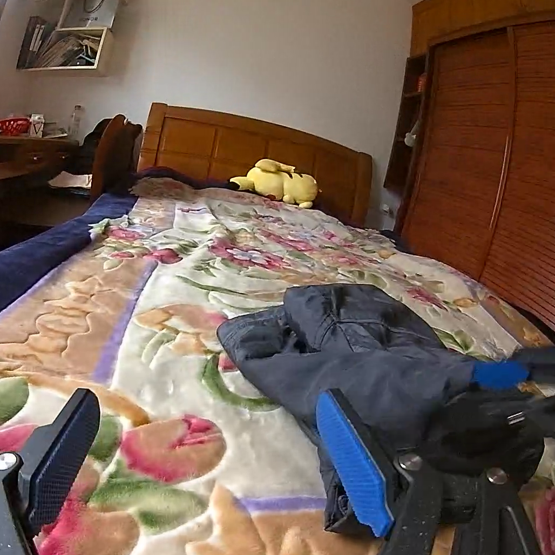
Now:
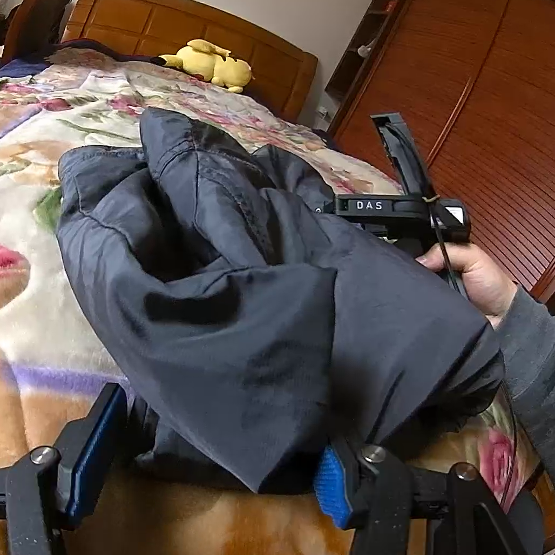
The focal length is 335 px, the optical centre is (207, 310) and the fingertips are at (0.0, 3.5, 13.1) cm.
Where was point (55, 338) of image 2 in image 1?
[260, 479]
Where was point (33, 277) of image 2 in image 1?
[227, 439]
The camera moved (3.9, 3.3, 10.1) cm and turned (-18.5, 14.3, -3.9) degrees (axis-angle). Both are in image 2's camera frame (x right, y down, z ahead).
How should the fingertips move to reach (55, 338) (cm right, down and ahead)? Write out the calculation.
In image 1: (260, 479)
Lens distortion: too large to triangulate
Estimated depth ≈ 12.8 cm
Right of the camera ≈ -6.3 cm
Down from the camera ≈ 1.2 cm
Offset = (right, down, depth) − fingertips = (-6.3, 1.2, 12.8) − (0.0, 3.5, 13.1) = (-6.3, -2.3, -0.3) cm
Would closing now pinch that exact spot? no
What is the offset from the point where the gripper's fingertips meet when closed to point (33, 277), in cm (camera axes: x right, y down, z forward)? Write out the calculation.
In image 1: (227, 439)
Lens distortion: too large to triangulate
Estimated depth ≈ 15.5 cm
Right of the camera ≈ -8.9 cm
Down from the camera ≈ -1.7 cm
Offset = (right, down, depth) − fingertips = (-8.9, -1.7, 15.5) − (0.0, 3.5, 13.1) = (-8.9, -5.2, 2.4) cm
Would closing now pinch that exact spot? no
